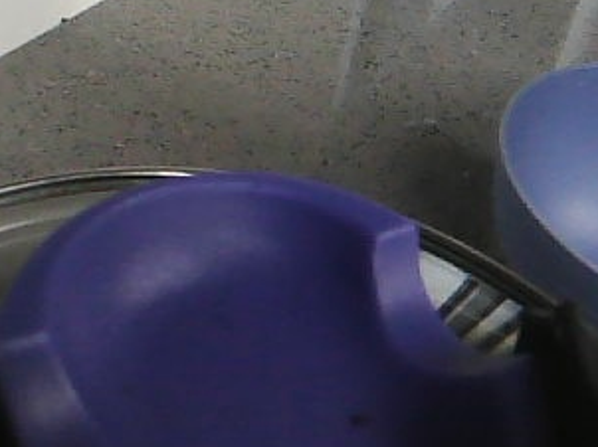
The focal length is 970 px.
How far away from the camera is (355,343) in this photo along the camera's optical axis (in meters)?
0.117

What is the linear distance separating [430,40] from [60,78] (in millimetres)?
204

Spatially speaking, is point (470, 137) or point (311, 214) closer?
point (311, 214)

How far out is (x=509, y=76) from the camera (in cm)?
51.8

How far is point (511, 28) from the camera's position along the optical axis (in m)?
0.555

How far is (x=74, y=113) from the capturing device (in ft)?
1.446

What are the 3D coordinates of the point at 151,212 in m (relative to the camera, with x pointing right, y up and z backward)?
(-0.018, 0.001, -0.119)

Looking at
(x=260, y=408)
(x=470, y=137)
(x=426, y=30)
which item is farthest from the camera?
(x=426, y=30)

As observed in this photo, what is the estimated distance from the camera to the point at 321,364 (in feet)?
0.379

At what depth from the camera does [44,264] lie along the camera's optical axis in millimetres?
110

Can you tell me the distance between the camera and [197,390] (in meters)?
0.112

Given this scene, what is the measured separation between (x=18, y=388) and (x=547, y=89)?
0.328m

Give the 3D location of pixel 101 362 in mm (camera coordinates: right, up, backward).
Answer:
(-21, -15, -109)

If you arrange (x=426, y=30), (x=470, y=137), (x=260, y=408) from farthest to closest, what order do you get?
(x=426, y=30) > (x=470, y=137) > (x=260, y=408)

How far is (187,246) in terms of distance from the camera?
0.120m

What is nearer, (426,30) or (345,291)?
(345,291)

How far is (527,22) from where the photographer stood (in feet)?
1.846

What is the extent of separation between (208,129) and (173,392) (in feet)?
1.130

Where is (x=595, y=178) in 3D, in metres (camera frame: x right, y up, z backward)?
(0.123, 0.019, -0.409)

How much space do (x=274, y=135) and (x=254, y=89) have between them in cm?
3.6

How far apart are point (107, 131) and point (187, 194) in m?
0.325

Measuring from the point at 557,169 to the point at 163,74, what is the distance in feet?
0.633

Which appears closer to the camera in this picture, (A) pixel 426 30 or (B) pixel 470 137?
(B) pixel 470 137
